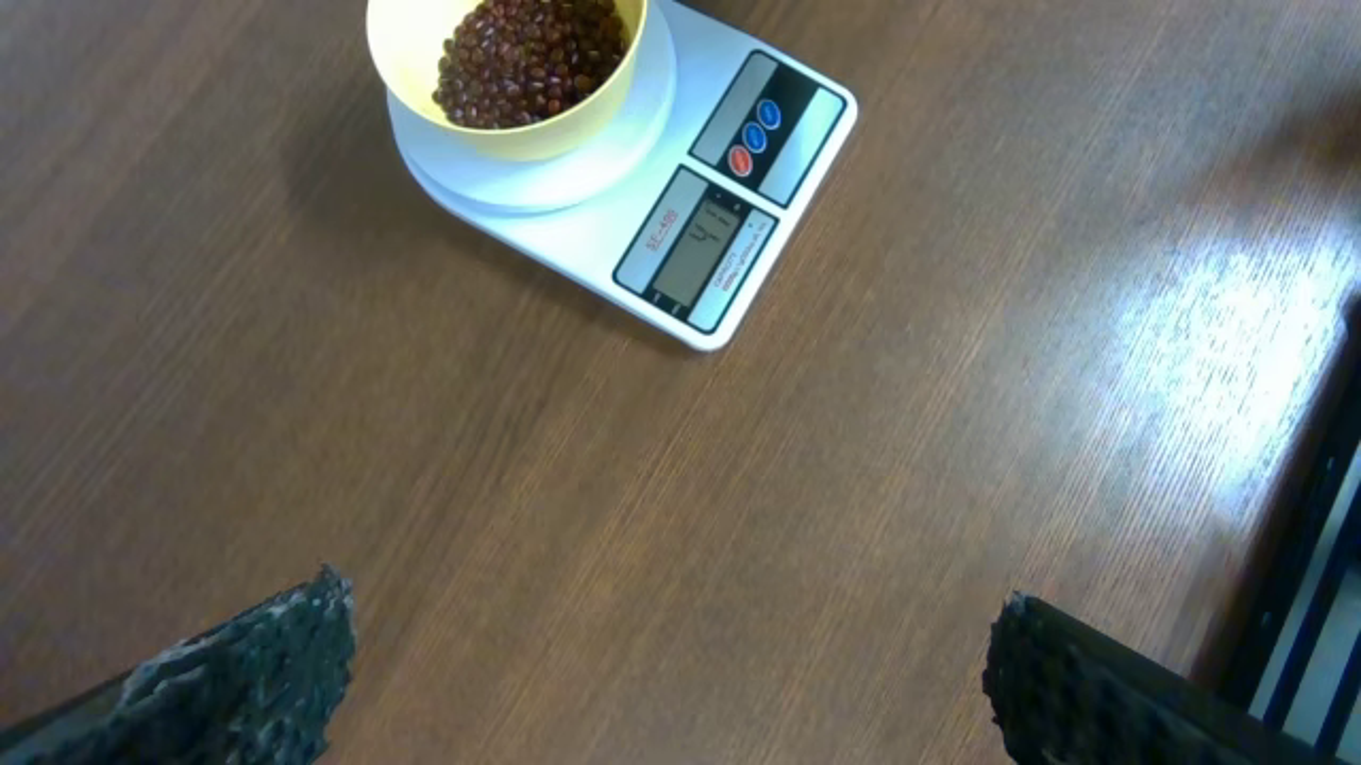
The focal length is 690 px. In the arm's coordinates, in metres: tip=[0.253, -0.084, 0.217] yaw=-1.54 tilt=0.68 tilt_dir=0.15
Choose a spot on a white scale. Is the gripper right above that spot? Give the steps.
White scale: at (660, 213)
Where the gripper would land: (724, 564)
Offset right in the image: about -0.029 m
Offset up in the image: about 0.164 m
Image right, in the arm's axes = (cos(yaw), sin(yaw)) = (cos(-1.54), sin(-1.54)) = (0.031, -1.000)
Image up, in the arm's axes = (-sin(yaw), cos(yaw)) = (1.000, 0.031)
Move = offset right * image right + offset up * image up = -0.029 * (0.031, -1.000) + 0.164 * (1.000, 0.031) = (0.163, 0.034) m
New position = tip + move = (0.253, -0.084) + (0.163, 0.034) = (0.416, -0.050) m
Distance to move = sqrt(0.163^2 + 0.034^2) = 0.167 m
Lined up (within 0.02 m)? 0.167 >= 0.02, so no
